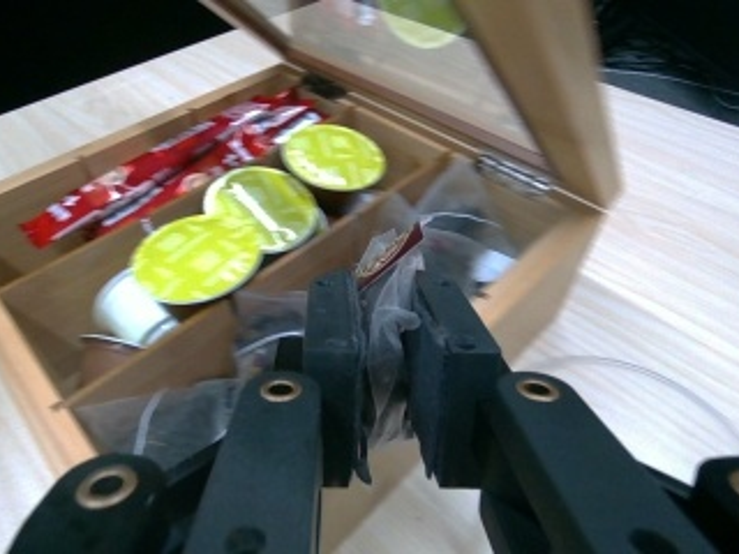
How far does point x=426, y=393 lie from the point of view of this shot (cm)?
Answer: ~8.4 centimetres.
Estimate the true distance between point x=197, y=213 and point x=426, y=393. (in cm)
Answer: ~18.9 centimetres.
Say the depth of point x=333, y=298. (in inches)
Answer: ~3.7 inches.
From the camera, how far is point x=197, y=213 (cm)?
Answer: ~24.0 centimetres.
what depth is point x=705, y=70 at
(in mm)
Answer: ~1795 millimetres.
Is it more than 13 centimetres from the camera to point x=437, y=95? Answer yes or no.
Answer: Yes.
